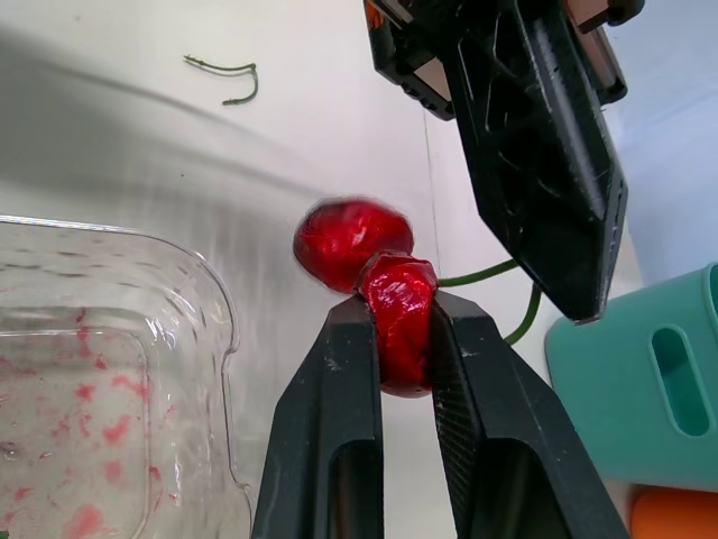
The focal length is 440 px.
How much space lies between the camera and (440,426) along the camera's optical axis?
0.259ft

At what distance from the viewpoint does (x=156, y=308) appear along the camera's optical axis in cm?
22.8

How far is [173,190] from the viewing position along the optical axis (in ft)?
0.839

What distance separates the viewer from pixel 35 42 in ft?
0.772

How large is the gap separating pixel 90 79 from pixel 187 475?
0.222 meters

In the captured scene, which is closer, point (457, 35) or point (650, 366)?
point (457, 35)

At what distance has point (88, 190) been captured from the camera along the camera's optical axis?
22.8cm

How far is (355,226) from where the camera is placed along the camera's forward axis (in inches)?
4.22

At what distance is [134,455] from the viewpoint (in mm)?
205

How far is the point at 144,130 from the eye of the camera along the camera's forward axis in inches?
10.09

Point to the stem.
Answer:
(481, 274)

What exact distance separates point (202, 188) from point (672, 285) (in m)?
0.347

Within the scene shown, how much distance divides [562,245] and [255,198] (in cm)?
22.9

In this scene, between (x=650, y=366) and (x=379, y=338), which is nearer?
(x=379, y=338)

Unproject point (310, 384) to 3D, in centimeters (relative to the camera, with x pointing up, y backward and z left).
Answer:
(-1.8, -6.7, 0.8)

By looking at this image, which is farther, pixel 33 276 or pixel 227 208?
pixel 227 208

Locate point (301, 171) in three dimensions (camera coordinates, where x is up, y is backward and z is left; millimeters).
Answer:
(70, -313, 42)

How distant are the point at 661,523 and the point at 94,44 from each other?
1.767ft
